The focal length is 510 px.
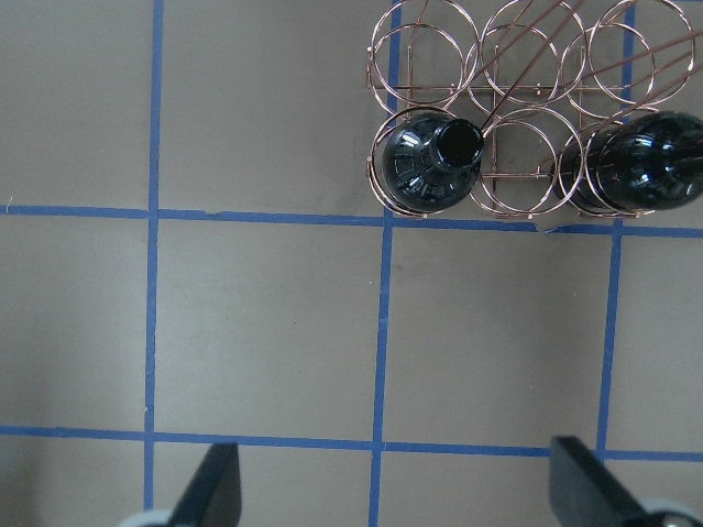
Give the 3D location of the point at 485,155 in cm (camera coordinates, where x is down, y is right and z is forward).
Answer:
(-11.1, 13.7, 51.8)

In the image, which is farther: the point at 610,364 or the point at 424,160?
the point at 610,364

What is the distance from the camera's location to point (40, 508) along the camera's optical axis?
560 mm

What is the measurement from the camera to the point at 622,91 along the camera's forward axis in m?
0.514

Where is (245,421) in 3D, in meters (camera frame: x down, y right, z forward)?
(0.170, -0.113, 0.548)

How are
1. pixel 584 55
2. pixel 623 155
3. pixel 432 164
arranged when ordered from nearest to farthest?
pixel 432 164 < pixel 623 155 < pixel 584 55

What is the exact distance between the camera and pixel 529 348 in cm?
53.4

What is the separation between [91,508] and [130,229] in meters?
0.310

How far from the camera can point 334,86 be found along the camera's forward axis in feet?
1.705

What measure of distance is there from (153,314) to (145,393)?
8.6 cm

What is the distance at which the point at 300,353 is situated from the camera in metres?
0.541

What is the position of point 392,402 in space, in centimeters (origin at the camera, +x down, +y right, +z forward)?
(14.8, 4.3, 54.2)

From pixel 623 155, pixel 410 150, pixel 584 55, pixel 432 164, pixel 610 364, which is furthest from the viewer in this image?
pixel 610 364

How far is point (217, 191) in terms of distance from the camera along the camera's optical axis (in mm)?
530

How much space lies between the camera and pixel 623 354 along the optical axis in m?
0.532

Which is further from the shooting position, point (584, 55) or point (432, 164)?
point (584, 55)

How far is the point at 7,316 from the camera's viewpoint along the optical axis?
54.5 centimetres

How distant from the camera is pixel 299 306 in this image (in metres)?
0.537

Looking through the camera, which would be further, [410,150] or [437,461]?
[437,461]

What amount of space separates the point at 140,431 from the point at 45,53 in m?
0.409

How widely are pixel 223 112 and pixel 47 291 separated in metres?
0.266

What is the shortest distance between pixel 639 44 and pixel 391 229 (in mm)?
316

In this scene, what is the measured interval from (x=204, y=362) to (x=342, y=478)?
19.4cm
